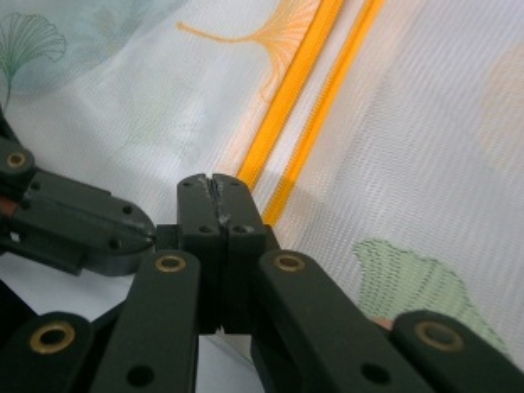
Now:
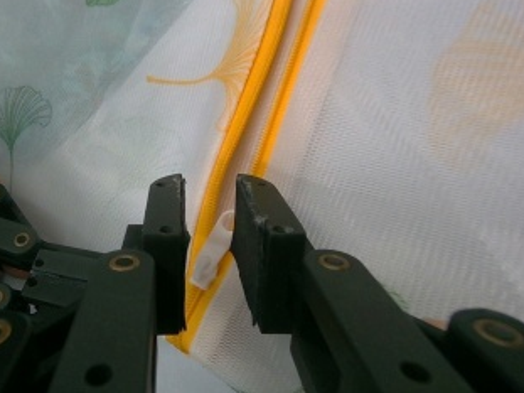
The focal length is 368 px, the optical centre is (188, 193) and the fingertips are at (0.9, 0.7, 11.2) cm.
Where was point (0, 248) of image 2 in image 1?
out of view
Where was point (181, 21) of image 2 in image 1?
out of view
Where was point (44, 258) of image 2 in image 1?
[41, 183]
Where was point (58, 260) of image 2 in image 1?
[57, 186]
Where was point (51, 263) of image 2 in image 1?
[49, 189]
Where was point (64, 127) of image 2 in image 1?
[77, 65]
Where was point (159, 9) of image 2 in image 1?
out of view
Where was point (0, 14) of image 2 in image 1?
out of view
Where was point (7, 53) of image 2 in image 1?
out of view
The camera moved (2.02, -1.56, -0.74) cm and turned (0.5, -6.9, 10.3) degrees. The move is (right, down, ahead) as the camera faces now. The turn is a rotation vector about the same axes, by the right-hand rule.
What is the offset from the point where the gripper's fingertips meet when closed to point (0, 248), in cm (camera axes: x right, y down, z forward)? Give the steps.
Same point in image 1: out of view, so can't triangulate
Depth ≈ 12.0 cm
Right of the camera = (x − centre x) × depth / focal length = (0 − 188) × 12.0 / 368 = -6.1 cm
Down from the camera = (y − centre y) × depth / focal length = (248 − 193) × 12.0 / 368 = 1.8 cm
From the fingertips = (right, down, depth) − fingertips = (-6.1, 1.8, 12.0) − (0.9, 0.7, 11.2) = (-7.0, 1.1, 0.8) cm
Between the fingers? no
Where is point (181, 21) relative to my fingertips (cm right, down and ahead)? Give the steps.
Same point in image 1: out of view, so can't triangulate
Depth ≈ 15.2 cm
Right of the camera = (x − centre x) × depth / focal length = (181 − 188) × 15.2 / 368 = -0.3 cm
Down from the camera = (y − centre y) × depth / focal length = (21 − 193) × 15.2 / 368 = -7.1 cm
From the fingertips = (right, down, depth) − fingertips = (-0.3, -7.1, 15.2) − (0.9, 0.7, 11.2) = (-1.2, -7.8, 4.0) cm
Between the fingers? no
